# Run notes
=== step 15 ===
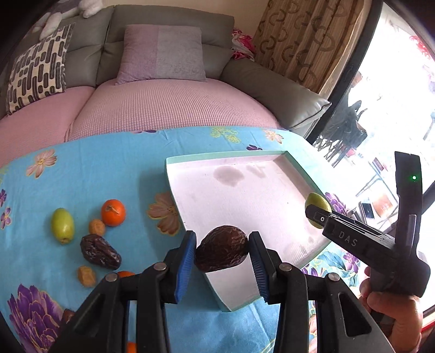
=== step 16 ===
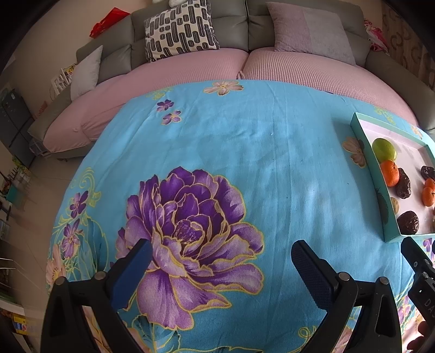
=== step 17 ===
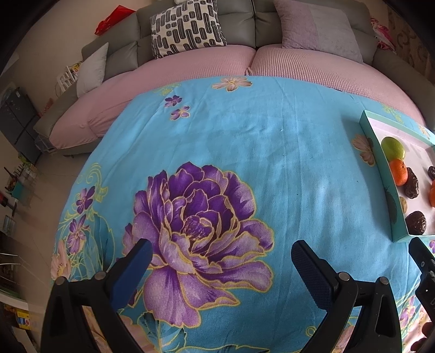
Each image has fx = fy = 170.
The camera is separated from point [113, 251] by 6.8 inches.
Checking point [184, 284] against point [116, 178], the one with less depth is point [184, 284].
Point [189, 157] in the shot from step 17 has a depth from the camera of 8.8 inches.
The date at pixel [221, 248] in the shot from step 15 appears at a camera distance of 4.3 inches.
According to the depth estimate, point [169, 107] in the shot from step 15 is 16.2 inches from the camera.
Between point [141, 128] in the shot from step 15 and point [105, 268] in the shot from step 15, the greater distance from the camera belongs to point [141, 128] in the shot from step 15.
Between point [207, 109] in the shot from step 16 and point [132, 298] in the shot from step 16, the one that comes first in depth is point [132, 298] in the shot from step 16.
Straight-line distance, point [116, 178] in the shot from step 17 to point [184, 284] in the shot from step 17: 7.4 inches.
